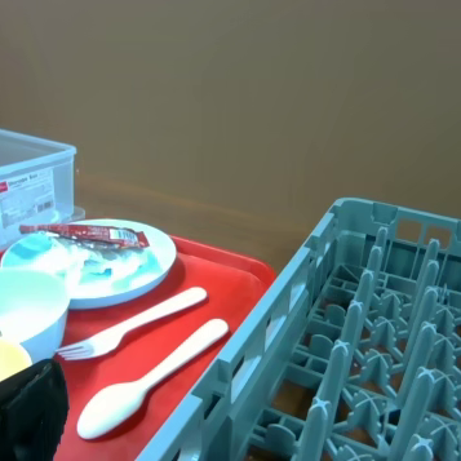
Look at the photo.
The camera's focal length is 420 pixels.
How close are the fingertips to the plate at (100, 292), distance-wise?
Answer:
36.9 centimetres.
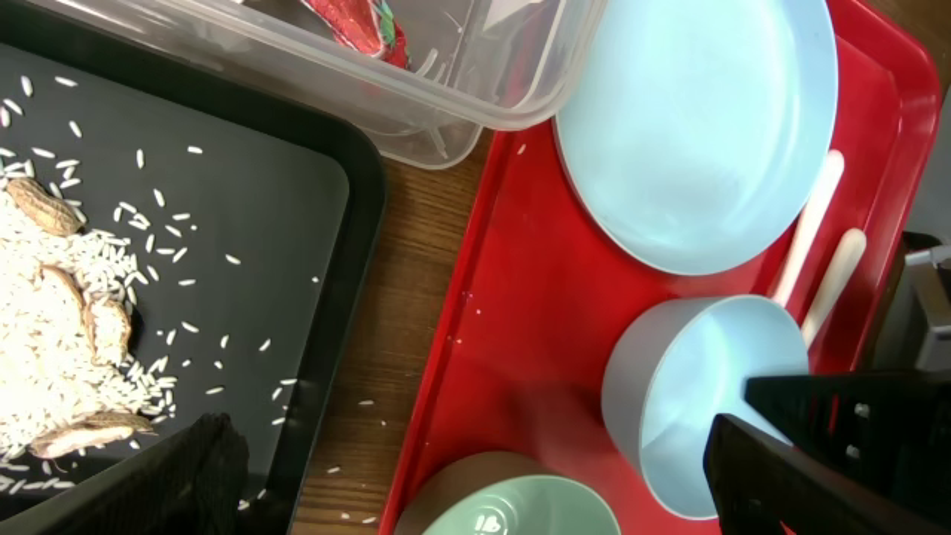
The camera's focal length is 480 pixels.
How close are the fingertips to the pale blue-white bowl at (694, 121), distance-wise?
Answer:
24.3 centimetres.
